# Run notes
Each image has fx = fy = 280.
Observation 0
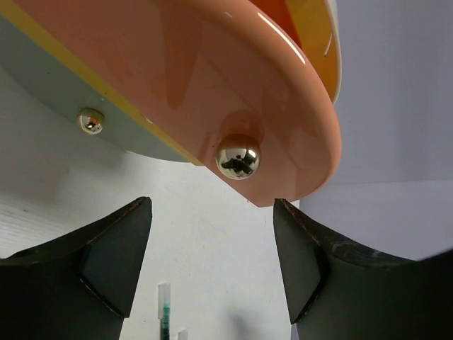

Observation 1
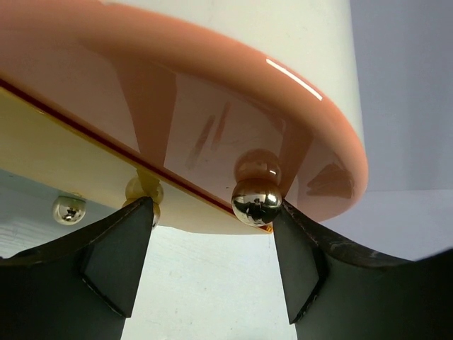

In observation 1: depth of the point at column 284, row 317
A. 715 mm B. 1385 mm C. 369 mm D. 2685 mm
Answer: A
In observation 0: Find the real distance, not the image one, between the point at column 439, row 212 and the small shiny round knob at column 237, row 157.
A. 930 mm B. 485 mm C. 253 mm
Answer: A
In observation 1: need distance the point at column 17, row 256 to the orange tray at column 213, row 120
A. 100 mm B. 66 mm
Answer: B
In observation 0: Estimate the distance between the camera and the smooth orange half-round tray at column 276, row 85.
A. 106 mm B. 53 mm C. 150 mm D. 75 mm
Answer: A
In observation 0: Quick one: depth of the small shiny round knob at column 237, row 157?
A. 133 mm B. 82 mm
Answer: A
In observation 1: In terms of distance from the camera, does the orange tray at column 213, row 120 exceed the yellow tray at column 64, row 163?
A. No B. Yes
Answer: A
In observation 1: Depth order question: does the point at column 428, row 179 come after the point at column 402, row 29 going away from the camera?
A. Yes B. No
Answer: A
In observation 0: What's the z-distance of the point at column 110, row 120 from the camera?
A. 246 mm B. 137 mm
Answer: A
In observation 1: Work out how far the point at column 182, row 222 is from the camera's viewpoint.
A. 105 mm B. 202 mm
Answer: B
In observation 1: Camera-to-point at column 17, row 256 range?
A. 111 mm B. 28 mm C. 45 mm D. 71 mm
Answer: D
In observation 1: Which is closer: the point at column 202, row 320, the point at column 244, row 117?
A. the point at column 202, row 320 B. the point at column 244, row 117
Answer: B
